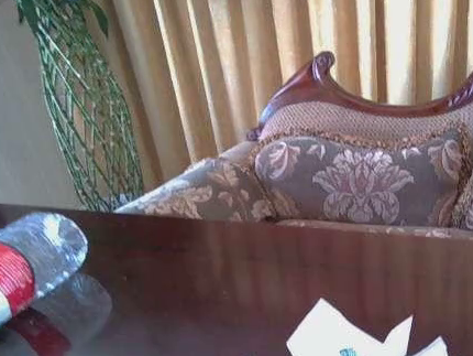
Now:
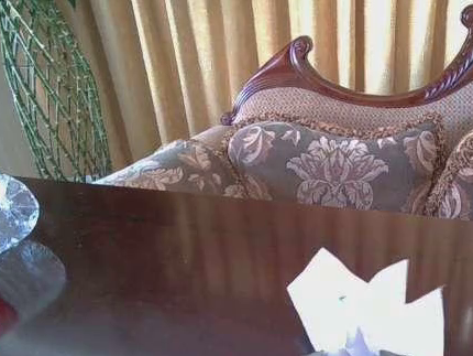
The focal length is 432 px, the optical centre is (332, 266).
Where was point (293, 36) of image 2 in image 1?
[315, 52]
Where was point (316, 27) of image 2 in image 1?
[337, 40]
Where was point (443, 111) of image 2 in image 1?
[467, 119]
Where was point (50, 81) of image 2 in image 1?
[85, 107]
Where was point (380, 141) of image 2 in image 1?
[404, 152]
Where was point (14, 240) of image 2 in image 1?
[66, 274]
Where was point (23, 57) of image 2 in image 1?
[62, 87]
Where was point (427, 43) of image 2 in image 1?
[449, 51]
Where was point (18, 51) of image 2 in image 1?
[57, 81]
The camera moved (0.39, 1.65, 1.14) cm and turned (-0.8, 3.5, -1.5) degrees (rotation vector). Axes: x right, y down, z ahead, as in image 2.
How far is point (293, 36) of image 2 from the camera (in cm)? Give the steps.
Match in image 1: (315, 52)
Lens distortion: small
Without the rotation = (315, 52) rotated by (0.8, -3.5, 1.5) degrees = (294, 43)
Parallax in y = 43 − 36 = 7 px, too small to triangulate
Depth by eye ≈ 199.0 cm
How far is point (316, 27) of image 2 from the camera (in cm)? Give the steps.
Match in image 1: (337, 40)
Lens distortion: small
Without the rotation = (337, 40) rotated by (0.8, -3.5, 1.5) degrees = (317, 32)
Parallax in y = 32 − 27 = 5 px, too small to triangulate
Depth by eye ≈ 192.3 cm
